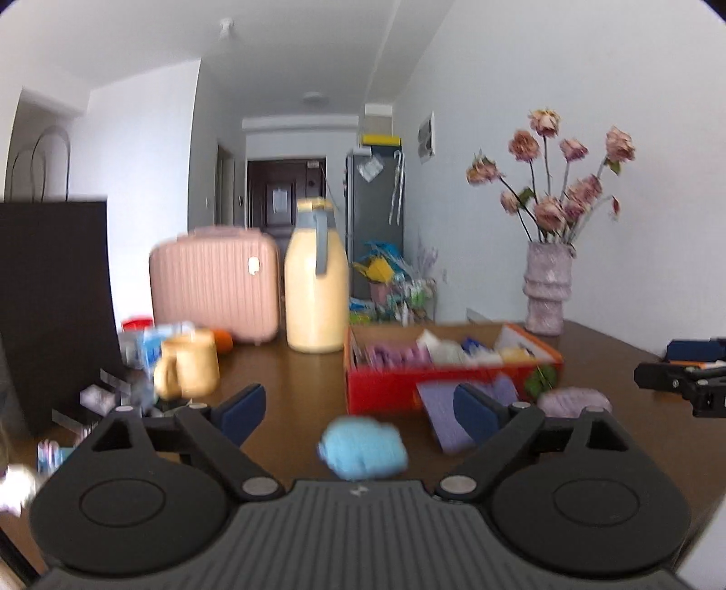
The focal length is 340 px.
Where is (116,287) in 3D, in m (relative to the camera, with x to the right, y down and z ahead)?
(-2.305, -0.141, 2.597)

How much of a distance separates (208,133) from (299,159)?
1992mm

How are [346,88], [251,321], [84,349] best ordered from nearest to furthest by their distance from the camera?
1. [84,349]
2. [251,321]
3. [346,88]

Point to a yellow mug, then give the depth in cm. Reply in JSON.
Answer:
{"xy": [186, 367], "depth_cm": 47.2}

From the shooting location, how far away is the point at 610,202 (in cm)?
73.8

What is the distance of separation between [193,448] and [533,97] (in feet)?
4.79

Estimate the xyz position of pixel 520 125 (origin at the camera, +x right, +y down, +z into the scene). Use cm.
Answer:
(66.4, -74.3, 116.4)

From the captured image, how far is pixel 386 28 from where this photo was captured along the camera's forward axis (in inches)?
80.78

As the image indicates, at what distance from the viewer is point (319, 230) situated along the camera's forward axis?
623 mm

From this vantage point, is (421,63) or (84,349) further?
(421,63)

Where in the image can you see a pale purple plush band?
[574, 401]

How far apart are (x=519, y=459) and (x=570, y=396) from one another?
38.3cm

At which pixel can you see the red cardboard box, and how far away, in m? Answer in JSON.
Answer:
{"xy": [394, 390], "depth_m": 0.437}

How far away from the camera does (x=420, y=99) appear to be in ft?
8.21

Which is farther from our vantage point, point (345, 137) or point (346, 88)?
point (345, 137)

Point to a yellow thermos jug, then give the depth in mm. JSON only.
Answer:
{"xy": [316, 284], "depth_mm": 675}

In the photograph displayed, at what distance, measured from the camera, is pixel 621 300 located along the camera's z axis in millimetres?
727

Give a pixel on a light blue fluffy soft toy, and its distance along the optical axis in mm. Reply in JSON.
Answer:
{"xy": [363, 449], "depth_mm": 319}

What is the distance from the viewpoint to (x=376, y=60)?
2596mm

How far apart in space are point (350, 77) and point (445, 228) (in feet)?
7.12

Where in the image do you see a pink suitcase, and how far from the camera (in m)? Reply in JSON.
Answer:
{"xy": [213, 282], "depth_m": 0.684}

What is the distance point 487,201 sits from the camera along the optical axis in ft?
5.15

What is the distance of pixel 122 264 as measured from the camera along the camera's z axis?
256.5 centimetres
